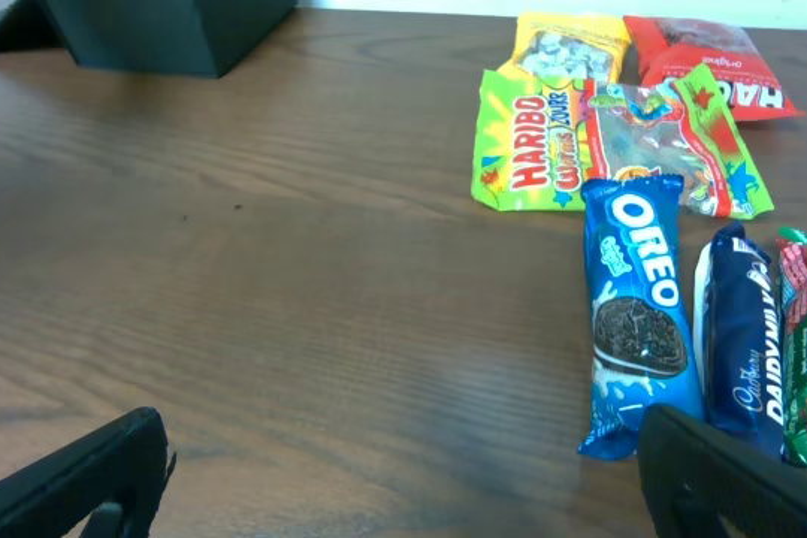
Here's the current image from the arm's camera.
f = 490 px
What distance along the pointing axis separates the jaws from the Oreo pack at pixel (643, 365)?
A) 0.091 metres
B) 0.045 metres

A

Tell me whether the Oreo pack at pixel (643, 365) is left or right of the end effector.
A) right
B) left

A

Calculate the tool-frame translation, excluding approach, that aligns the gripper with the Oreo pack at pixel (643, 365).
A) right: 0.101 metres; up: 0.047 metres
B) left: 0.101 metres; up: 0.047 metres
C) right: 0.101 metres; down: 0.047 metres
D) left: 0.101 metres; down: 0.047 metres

C

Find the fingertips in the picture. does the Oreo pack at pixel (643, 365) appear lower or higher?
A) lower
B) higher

B

